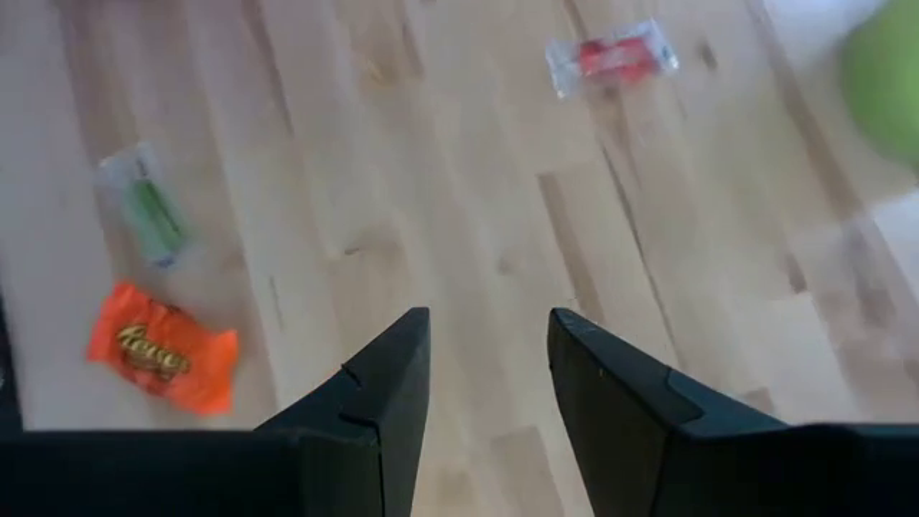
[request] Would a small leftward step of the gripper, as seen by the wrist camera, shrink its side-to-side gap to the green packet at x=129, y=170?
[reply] yes
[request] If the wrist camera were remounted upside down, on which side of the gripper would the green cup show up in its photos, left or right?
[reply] left
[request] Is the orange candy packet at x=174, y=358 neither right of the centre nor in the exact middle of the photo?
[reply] yes
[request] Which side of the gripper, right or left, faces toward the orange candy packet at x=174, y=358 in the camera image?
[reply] left
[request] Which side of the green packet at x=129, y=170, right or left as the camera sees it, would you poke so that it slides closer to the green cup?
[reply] left
